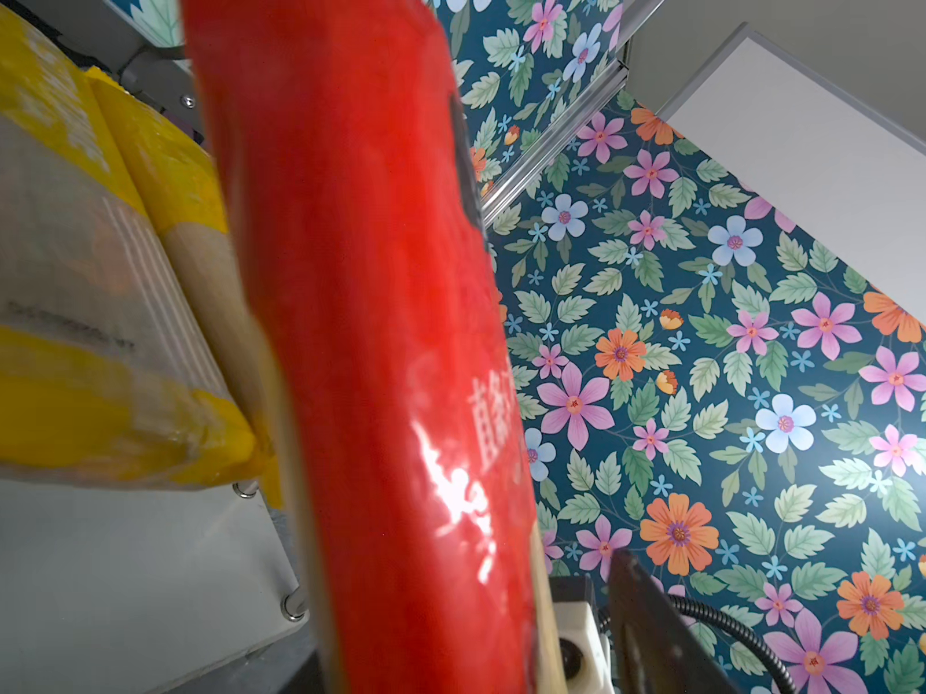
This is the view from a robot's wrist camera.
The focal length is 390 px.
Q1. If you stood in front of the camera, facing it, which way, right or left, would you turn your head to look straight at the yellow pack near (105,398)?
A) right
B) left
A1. A

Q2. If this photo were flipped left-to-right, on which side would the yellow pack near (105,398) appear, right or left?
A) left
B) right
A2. B

